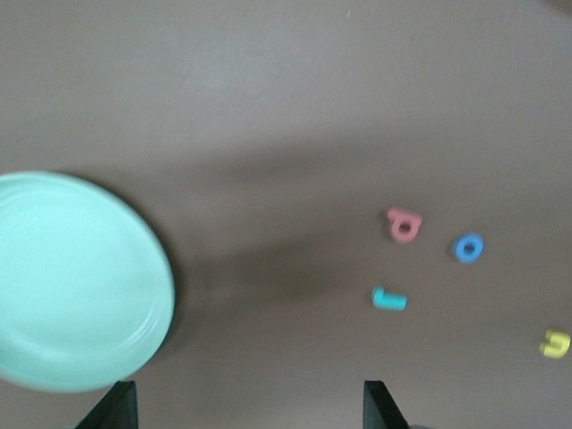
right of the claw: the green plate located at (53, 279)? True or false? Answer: False.
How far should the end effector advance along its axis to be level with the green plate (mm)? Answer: 175mm.
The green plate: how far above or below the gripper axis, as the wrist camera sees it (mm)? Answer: Up by 15mm.
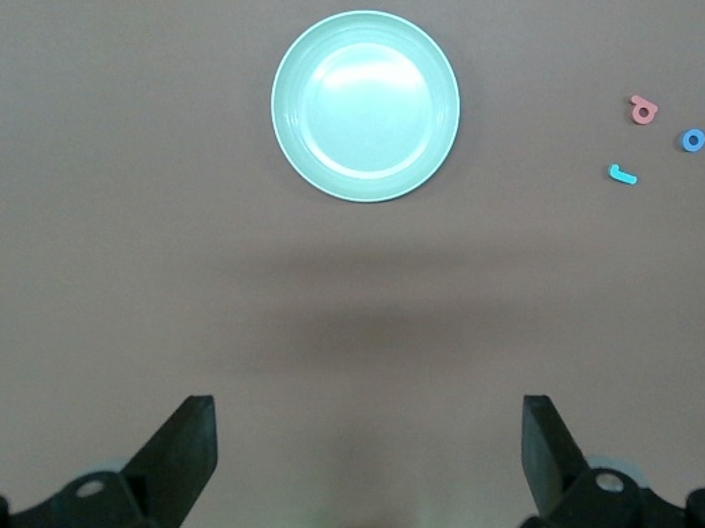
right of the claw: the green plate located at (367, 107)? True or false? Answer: False.
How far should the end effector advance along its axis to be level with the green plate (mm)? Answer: 414mm.
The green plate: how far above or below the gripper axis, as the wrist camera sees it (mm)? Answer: Up by 138mm.
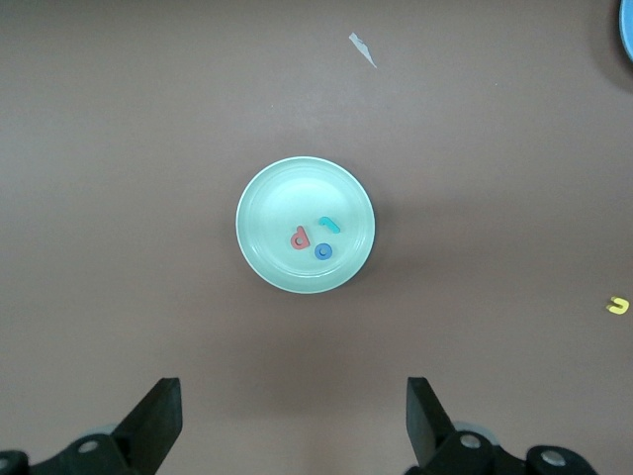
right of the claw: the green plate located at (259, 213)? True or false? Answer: False.
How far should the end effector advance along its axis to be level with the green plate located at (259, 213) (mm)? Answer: 400mm.
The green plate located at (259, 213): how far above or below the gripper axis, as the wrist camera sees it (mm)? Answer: Up by 69mm.
